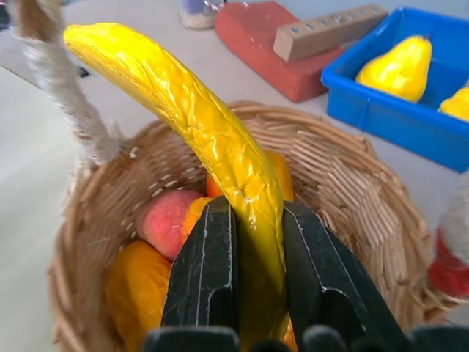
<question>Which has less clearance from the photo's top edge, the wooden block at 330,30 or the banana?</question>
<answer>The wooden block</answer>
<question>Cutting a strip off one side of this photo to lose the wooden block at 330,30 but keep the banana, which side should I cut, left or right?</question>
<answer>Right</answer>
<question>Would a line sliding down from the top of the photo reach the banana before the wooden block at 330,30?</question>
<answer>No</answer>
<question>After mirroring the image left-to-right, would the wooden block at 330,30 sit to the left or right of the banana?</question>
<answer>Left</answer>
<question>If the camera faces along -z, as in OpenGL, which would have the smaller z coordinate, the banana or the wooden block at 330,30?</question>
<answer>The wooden block</answer>
